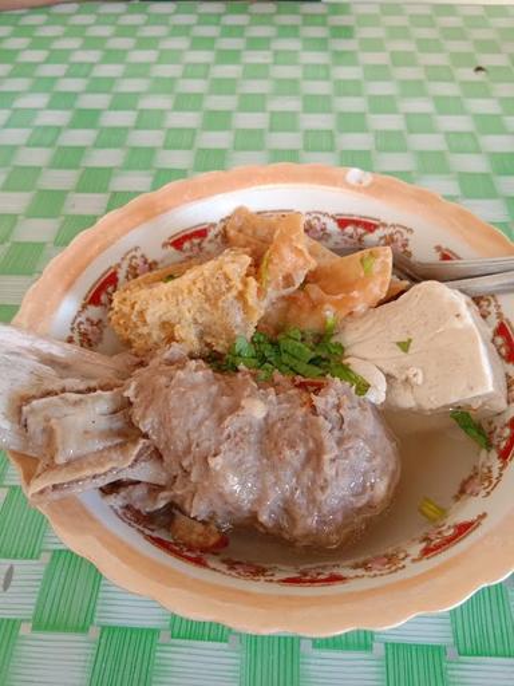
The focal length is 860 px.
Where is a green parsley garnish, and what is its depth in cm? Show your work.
Location: (291, 357)
Edge pixels: (210, 355), (368, 383)
Size in the image = √((368 - 210)² + (383 - 355)²) = 160 px
Actual size ≈ 6.2 cm
Distance from the camera = focal length × actual size / size in the image = 860 × 6.2 / 160 = 33.3 cm
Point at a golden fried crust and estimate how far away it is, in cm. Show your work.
Location: (190, 307)
Edge pixels: (111, 323), (257, 291)
Size in the image = √((257 - 111)² + (323 - 291)²) = 149 px
Actual size ≈ 5.8 cm
Distance from the camera = focal length × actual size / size in the image = 860 × 5.8 / 149 = 33.5 cm
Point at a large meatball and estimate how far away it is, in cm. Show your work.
Location: (265, 450)
Edge pixels: (126, 391), (391, 493)
Size in the image = √((391 - 126)² + (493 - 391)²) = 284 px
Actual size ≈ 9.5 cm
Distance from the camera = focal length × actual size / size in the image = 860 × 9.5 / 284 = 28.8 cm
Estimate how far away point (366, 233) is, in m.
0.36
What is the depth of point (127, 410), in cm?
29.8
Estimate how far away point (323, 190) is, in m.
0.36
